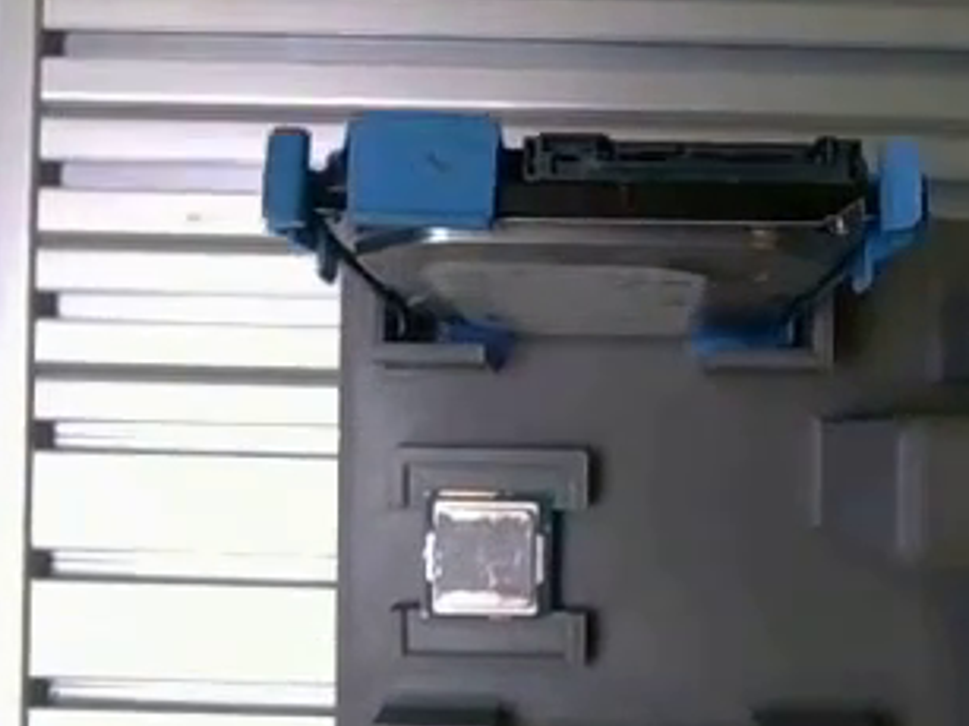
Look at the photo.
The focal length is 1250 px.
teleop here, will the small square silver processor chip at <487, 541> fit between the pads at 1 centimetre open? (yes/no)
No.
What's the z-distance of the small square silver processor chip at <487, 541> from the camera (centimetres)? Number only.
35.9
